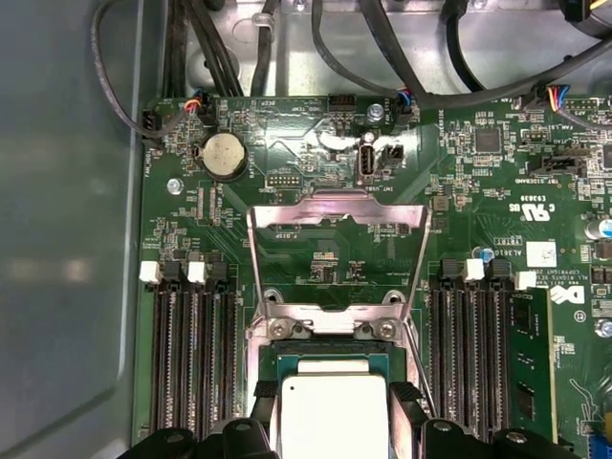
Q: Judging by depth only, is pixel 370,63 nearer to the viewer than pixel 18,155?
A: no
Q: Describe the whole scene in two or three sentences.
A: A green server motherboard sits inside a metal chassis, with a silver processor at the bottom centre beneath a raised metal retention frame. Banks of dark memory slots stand on both sides of the processor, and black cables run across the top. Black gripper fingers reach in from the bottom edge, next to the processor.
Q: Is pixel 218,144 farther from the camera than the point located at 335,202, or is it the other way around?
A: pixel 218,144
Q: From where the camera is, is pixel 191,31 the more distant one compared to pixel 158,405?
A: yes
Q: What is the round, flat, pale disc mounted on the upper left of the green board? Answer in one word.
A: Battery
Q: From where this photo was taken, how far away is pixel 401,109 in cm? Number only.
A: 16.3
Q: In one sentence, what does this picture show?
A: It shows a top-down view of a green computer motherboard in a metal case, with black gripper fingers beside its silver processor.
